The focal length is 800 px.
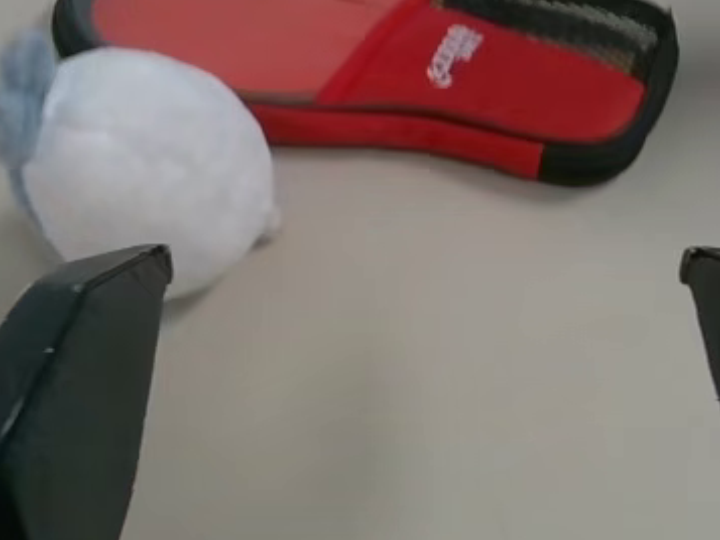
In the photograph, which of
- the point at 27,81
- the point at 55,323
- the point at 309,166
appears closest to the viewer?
the point at 55,323

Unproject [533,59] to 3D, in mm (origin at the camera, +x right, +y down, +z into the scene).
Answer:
(73, -89, 330)

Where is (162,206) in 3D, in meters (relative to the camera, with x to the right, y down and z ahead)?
(-0.053, -0.017, 0.212)

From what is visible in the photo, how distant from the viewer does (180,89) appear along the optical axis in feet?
0.71

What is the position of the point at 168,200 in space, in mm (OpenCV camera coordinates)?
(-51, -19, 213)

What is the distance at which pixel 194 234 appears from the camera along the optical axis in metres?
0.22

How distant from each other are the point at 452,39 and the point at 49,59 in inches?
7.67

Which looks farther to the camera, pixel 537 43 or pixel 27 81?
pixel 537 43

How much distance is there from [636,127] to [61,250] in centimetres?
20.9

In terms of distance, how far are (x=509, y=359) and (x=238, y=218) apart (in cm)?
9.0

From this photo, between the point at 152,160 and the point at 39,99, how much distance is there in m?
0.03

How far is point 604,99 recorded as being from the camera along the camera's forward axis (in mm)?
309

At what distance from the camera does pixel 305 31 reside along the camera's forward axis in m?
0.35

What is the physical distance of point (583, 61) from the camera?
32.8 centimetres

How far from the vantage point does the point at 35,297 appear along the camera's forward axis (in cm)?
7.7

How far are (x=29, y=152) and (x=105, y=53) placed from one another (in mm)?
40

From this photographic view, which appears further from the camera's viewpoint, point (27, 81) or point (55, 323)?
point (27, 81)

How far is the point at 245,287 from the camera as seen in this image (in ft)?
0.85

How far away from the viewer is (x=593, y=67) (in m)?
0.33

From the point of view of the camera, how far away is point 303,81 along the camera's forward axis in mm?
324

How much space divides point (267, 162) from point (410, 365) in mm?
75

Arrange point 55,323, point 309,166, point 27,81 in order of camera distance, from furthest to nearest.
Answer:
point 309,166, point 27,81, point 55,323
